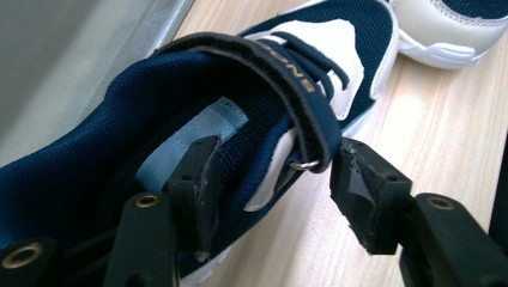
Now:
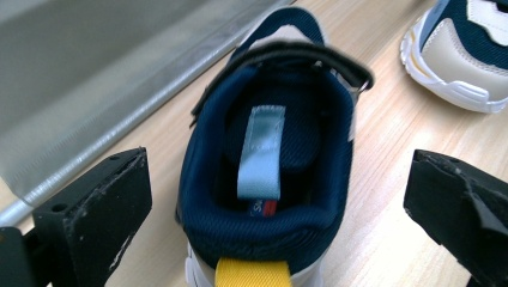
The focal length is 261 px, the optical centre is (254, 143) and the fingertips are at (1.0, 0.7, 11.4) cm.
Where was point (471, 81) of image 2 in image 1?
[454, 42]
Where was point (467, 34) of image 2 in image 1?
out of view
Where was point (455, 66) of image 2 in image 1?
[432, 25]
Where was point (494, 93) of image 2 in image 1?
[480, 49]
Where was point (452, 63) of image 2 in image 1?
[427, 23]
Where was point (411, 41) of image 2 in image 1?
out of view
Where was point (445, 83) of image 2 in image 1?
[423, 46]
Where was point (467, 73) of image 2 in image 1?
[447, 31]
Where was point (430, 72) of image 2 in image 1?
[405, 36]
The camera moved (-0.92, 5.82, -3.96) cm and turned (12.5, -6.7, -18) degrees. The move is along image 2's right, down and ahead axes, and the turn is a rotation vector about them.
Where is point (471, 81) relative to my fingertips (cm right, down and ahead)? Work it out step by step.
In image 1: (454, 42)
Lens distortion: small
With the camera's turn undone = (454, 42) rotated by (-12.5, 6.7, 18) degrees = (514, 170)
Parallax in y = 170 - 81 = 89 px
Pixels from centre = 170 - 143 = 27 px
Depth = (focal length × move down - pixels from centre × move ahead) / parallax = (261 × 5.82 - 27 × (-3.96)) / 89 = (1519.02 - (-106.92)) / 89 = 1625.94 / 89 = 18.3 cm
Right of the camera ≈ 15.4 cm
Down from the camera ≈ -4.4 cm
From the fingertips = (right, down, depth) - fingertips = (15.4, -4.4, 18.3) - (1.0, 0.7, 11.4) = (14.4, -5.1, 6.9) cm
Between the fingers? no
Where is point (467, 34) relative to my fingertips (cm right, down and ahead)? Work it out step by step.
In image 1: out of view, so can't triangulate
Depth by eye ≈ 19.0 cm
Right of the camera ≈ 15.7 cm
Down from the camera ≈ -8.1 cm
From the fingertips = (right, down, depth) - fingertips = (15.7, -8.1, 19.0) - (1.0, 0.7, 11.4) = (14.7, -8.8, 7.6) cm
Between the fingers? no
